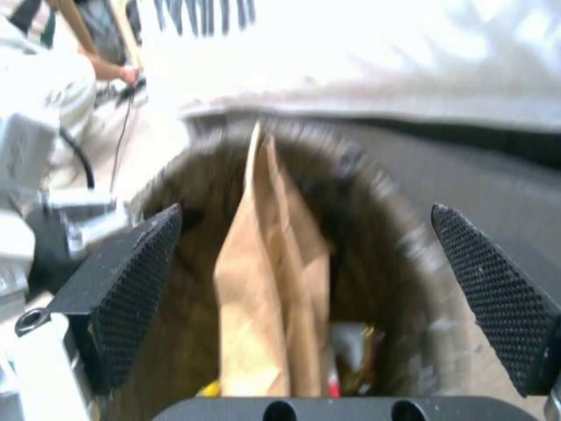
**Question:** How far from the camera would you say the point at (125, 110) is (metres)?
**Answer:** 1.845 m

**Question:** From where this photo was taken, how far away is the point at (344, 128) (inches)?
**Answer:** 29.9 in

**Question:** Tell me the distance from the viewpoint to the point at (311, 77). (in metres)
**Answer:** 0.611 m

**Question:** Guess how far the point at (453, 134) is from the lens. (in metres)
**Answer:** 0.534 m

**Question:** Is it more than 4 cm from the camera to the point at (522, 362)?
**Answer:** yes

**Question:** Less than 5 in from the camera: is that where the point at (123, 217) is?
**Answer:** no

